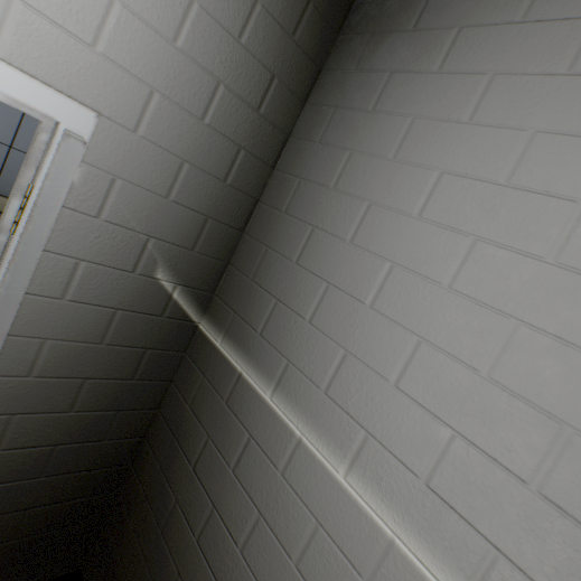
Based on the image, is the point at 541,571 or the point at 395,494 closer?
the point at 541,571

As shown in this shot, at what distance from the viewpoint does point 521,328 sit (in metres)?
0.89

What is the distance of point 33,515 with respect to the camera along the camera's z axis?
1.70m

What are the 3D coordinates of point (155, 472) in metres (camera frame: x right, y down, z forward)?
(-0.65, 0.87, 1.78)

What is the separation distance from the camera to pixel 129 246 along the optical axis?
143 cm

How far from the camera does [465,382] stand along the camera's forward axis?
0.95 meters

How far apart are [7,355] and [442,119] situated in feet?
5.69

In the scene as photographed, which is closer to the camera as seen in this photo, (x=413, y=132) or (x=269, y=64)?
(x=413, y=132)

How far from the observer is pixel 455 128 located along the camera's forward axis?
1117 mm

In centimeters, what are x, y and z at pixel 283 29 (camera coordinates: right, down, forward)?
(-3, -107, 143)

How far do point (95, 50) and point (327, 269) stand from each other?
1024mm

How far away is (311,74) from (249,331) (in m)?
1.19

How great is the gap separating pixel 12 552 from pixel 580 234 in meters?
2.52

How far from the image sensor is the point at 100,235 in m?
1.35

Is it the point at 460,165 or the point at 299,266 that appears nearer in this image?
the point at 460,165

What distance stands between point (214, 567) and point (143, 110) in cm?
170

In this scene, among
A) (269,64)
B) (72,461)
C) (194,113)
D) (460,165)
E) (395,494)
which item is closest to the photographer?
(395,494)

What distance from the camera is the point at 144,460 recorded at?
1.86 metres

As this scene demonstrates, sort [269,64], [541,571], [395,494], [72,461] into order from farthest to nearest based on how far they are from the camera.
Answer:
[72,461], [269,64], [395,494], [541,571]

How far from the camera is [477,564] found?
86cm

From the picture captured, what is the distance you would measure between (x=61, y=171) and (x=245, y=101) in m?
0.86

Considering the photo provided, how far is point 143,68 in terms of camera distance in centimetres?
120

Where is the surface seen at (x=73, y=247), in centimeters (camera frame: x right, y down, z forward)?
(-78, -16, 132)
